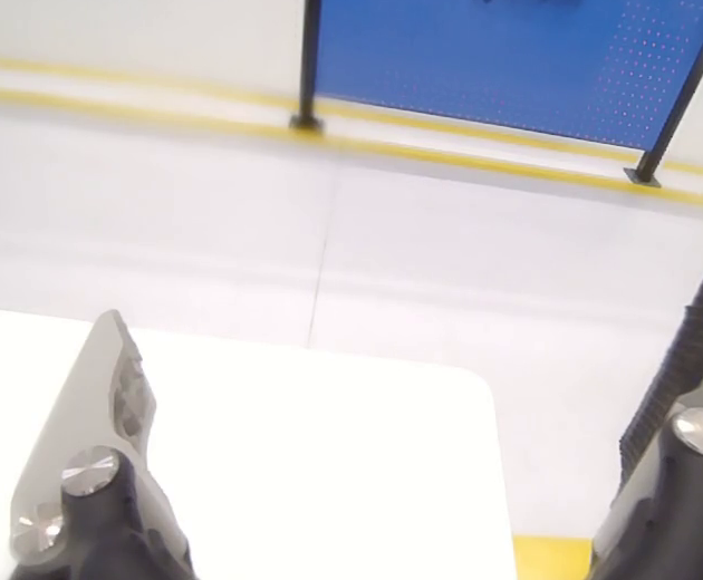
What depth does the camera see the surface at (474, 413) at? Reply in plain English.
46 centimetres or so.
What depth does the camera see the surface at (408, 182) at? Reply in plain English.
186 centimetres or so.
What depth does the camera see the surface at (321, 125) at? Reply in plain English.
209 centimetres or so.
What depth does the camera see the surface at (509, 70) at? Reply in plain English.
194 centimetres or so.
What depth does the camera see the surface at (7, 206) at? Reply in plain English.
162 centimetres or so.
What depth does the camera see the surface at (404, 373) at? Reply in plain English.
48 centimetres or so.
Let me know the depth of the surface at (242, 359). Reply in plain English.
I'd estimate 48 centimetres.
